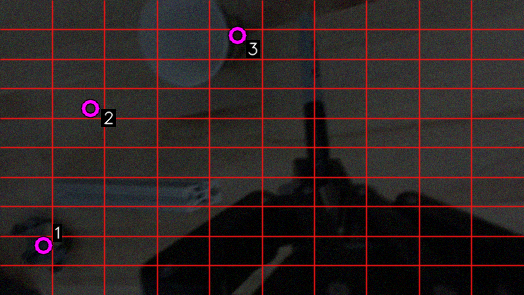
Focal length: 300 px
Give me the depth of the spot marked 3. roughly 30.7 cm
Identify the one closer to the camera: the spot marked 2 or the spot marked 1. the spot marked 2
